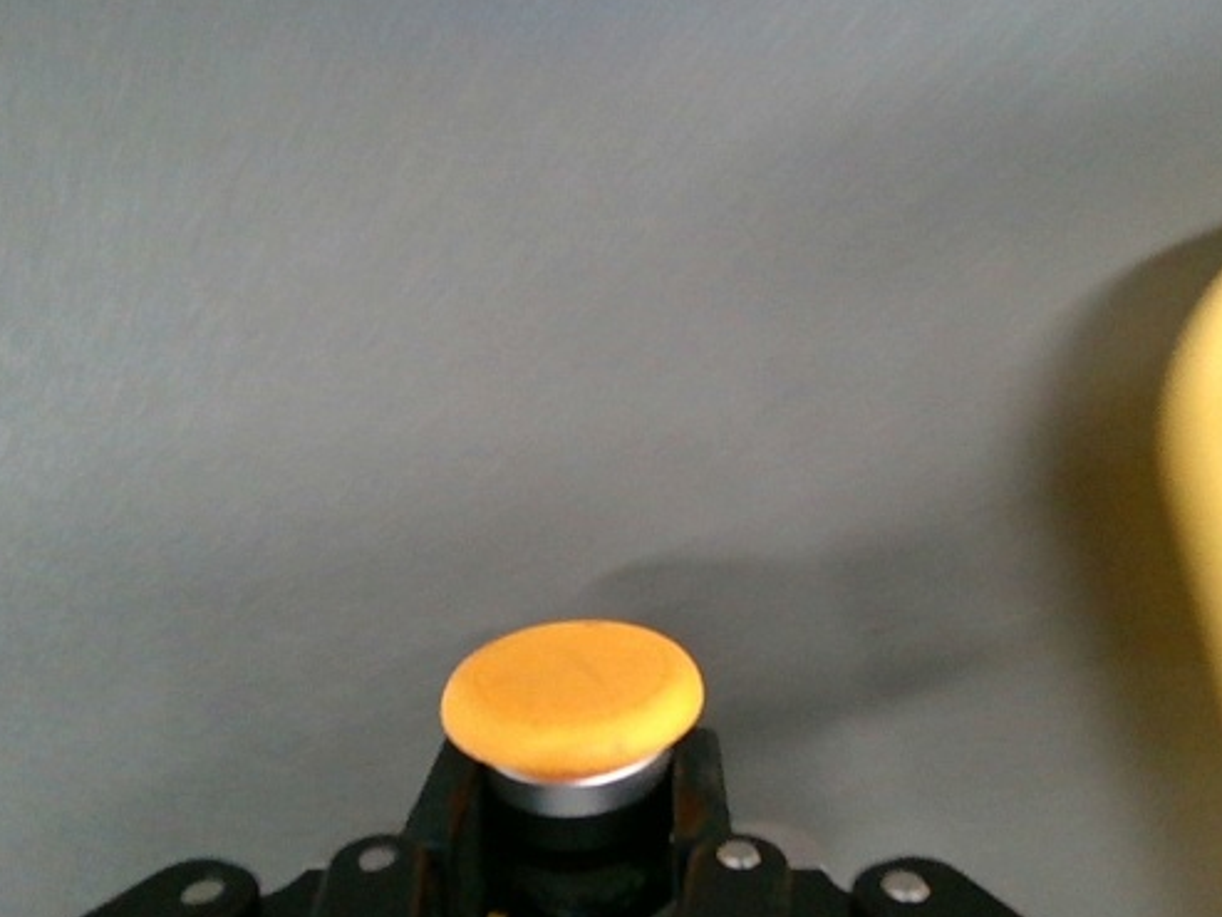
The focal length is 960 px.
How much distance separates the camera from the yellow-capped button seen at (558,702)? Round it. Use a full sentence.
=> Seen from the camera, the yellow-capped button seen at (558,702) lies at a depth of 14 centimetres.
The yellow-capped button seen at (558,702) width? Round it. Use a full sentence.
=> The true width of the yellow-capped button seen at (558,702) is 4 centimetres.
